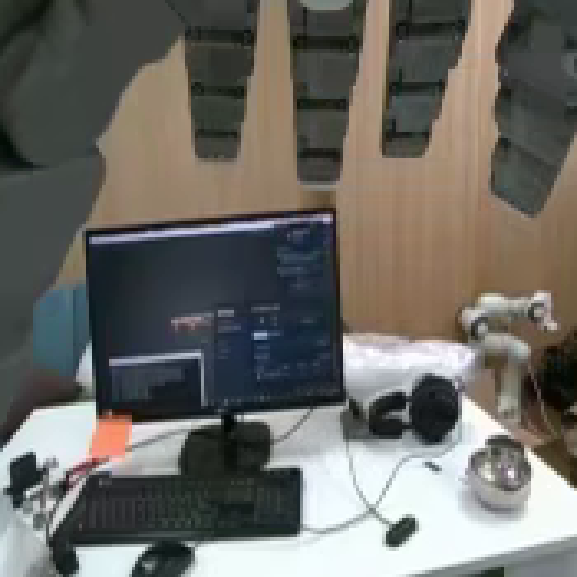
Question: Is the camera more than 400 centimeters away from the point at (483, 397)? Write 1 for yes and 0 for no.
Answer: 0

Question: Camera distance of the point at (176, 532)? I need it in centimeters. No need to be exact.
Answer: 78 centimeters.

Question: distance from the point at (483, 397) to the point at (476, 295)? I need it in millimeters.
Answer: 720 millimeters.

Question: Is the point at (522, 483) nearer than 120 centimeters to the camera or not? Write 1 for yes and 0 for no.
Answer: 1

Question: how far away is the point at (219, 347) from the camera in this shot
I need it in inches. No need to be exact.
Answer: 39 inches.

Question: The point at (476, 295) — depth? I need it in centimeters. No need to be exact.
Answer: 281 centimeters.

